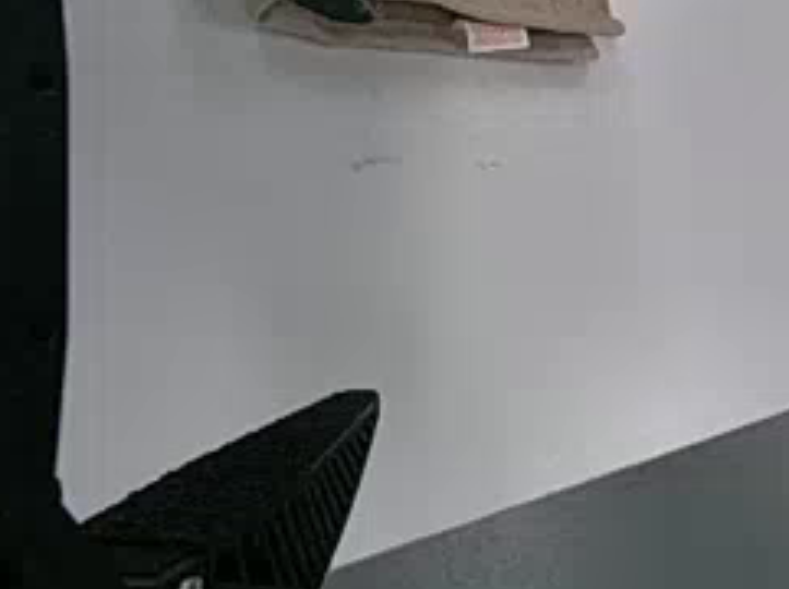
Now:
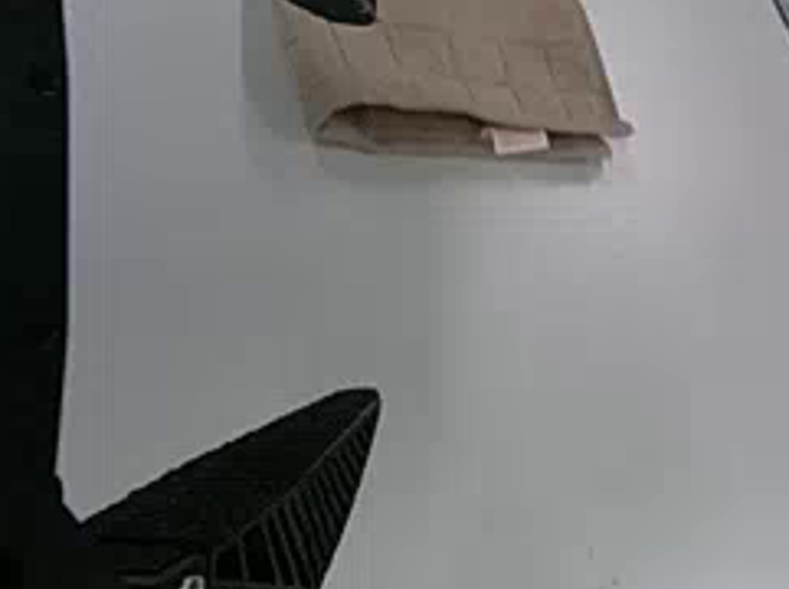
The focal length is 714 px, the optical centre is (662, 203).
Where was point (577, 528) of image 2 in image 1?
[461, 120]
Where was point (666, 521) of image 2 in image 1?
[547, 133]
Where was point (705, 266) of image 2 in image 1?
out of view
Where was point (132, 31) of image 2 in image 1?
out of view
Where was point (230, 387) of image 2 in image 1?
out of view
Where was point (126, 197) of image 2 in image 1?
out of view
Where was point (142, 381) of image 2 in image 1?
out of view
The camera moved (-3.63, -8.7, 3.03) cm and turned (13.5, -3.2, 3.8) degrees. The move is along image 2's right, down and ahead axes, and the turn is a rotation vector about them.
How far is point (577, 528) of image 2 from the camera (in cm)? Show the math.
In image 1: (461, 120)
Lens distortion: small
Without the rotation = (461, 120) rotated by (-13.5, 3.2, -3.8) degrees = (504, 301)
Parallax in y = 301 - 528 = -227 px
Pixels from centre = 301 - 203 = 98 px
Depth = (focal length * move down - pixels from centre * move ahead) / parallax = (714 * (-8.7) - 98 * 3.03) / (-227) = (-6211.8 - 296.94) / (-227) = -6508.74 / (-227) = 28.7 cm
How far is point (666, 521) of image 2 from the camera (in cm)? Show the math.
In image 1: (547, 133)
Lens distortion: small
Without the rotation = (547, 133) rotated by (-13.5, 3.2, -3.8) degrees = (588, 308)
Parallax in y = 308 - 521 = -213 px
Pixels from centre = 308 - 203 = 105 px
Depth = (focal length * move down - pixels from centre * move ahead) / parallax = (714 * (-8.7) - 105 * 3.03) / (-213) = (-6211.8 - 318.15) / (-213) = -6529.95 / (-213) = 30.7 cm
